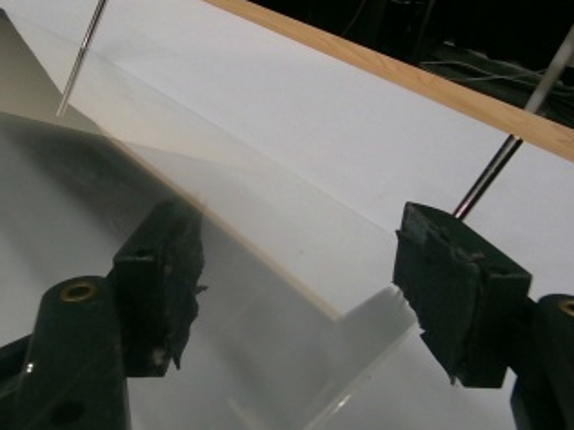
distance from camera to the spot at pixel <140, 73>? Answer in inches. About 12.4 in.
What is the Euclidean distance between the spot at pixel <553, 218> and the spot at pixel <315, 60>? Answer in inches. 8.8 in
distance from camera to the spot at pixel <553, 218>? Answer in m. About 0.231 m from the camera.
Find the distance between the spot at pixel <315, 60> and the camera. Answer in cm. Around 35.4 cm.
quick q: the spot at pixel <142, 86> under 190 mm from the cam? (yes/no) no
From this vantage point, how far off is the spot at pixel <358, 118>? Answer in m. Maybe 0.290 m.
